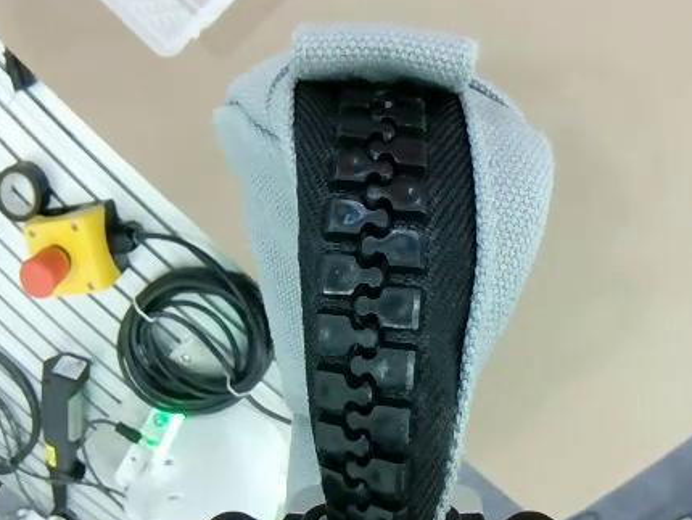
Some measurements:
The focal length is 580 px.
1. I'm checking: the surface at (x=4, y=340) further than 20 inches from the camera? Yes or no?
yes
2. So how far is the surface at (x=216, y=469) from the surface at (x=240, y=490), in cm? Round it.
3 centimetres
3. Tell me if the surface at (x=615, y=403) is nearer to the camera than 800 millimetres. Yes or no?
yes
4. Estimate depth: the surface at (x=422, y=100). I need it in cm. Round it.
8 centimetres
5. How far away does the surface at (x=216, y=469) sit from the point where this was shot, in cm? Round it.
52 centimetres
